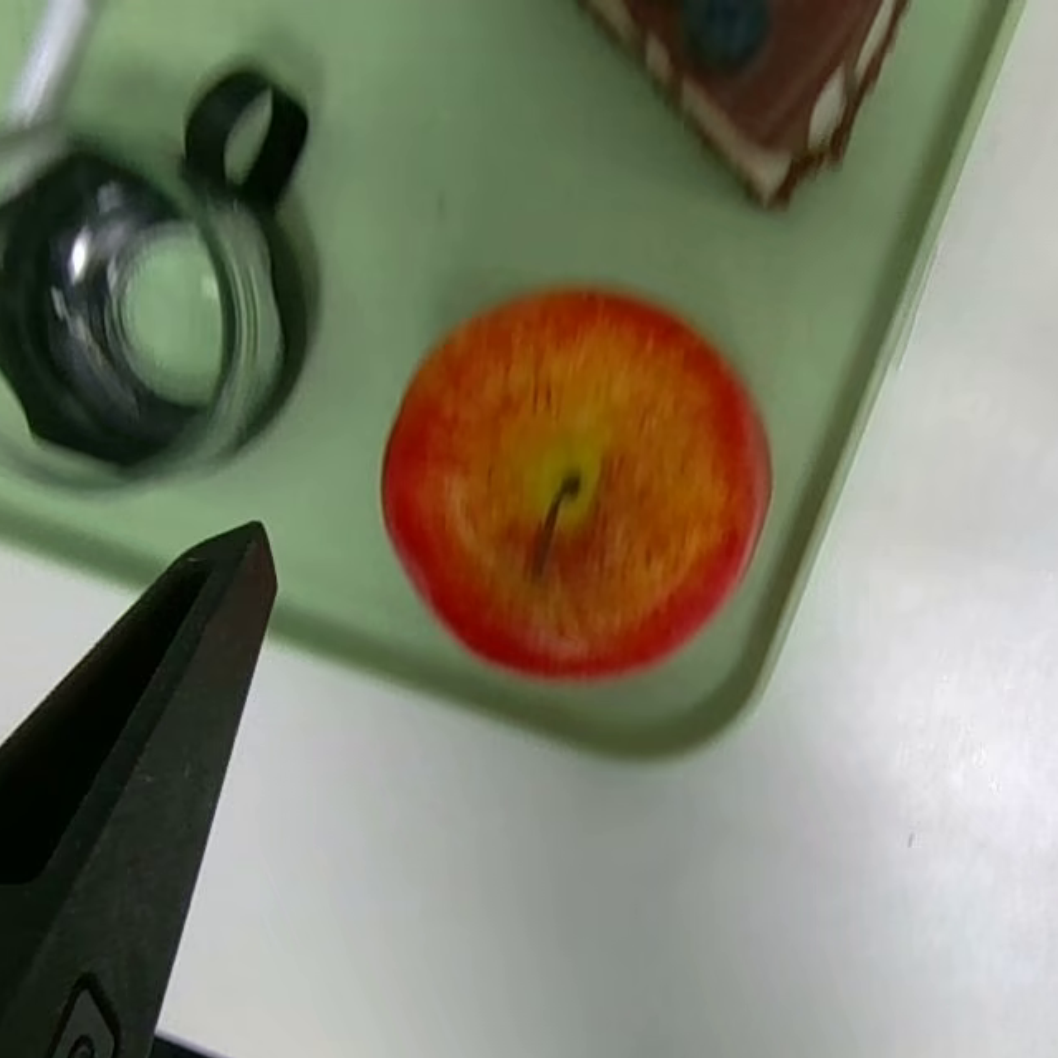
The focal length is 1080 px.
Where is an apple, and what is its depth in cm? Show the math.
Position in the image: (573, 482)
Endpoints: (438, 346), (709, 618)
Span in pixels = √((709 - 438)² + (618 - 346)²) = 384 px
True span ≈ 7.0 cm
Depth = focal length · true span / span in pixels = 1080 · 7.0 / 384 = 19.7 cm
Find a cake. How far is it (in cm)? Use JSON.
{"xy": [765, 63], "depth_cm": 18.9}
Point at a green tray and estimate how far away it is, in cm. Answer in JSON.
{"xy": [507, 176], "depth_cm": 24.7}
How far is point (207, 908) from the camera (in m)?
0.303
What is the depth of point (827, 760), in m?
0.267
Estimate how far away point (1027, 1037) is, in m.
0.273
